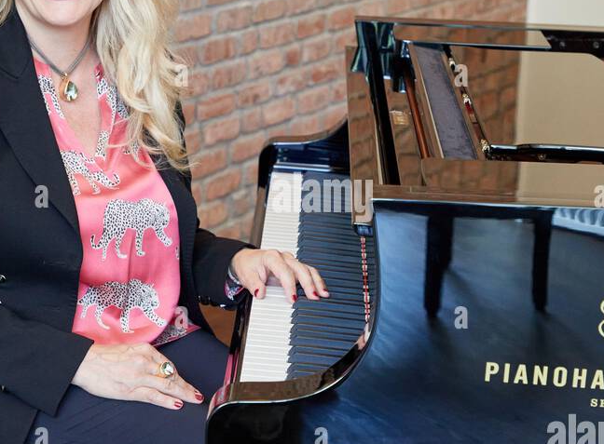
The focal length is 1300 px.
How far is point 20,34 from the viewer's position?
1.91 metres

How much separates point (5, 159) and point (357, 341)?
0.60 metres

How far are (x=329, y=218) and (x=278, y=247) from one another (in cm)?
17

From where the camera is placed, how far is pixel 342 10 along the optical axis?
14.6 feet

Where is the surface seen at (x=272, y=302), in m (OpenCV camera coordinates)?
(-0.04, 0.12, 1.90)

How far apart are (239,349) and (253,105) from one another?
237cm

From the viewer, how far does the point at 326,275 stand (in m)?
1.98

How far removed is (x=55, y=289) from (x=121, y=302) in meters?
0.12

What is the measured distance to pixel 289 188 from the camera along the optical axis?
232 centimetres

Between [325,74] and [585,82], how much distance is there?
2184mm

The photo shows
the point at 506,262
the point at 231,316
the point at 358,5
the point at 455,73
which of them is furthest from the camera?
the point at 358,5

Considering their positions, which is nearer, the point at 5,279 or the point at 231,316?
the point at 5,279

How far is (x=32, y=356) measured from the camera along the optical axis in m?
1.76

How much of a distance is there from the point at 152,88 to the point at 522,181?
683mm

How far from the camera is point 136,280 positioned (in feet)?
6.49

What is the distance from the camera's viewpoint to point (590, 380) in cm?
145

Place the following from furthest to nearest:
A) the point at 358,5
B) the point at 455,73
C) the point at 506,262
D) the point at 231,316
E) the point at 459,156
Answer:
the point at 358,5 > the point at 231,316 > the point at 455,73 > the point at 459,156 > the point at 506,262

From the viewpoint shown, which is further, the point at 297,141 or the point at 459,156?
the point at 297,141

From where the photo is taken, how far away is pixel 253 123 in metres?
4.07

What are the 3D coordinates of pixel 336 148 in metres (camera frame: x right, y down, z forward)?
(0.06, -0.13, 2.36)

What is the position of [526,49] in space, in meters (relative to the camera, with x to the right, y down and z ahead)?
(0.44, -0.33, 2.53)

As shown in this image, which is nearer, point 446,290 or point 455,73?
point 446,290

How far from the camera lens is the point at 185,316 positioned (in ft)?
6.83
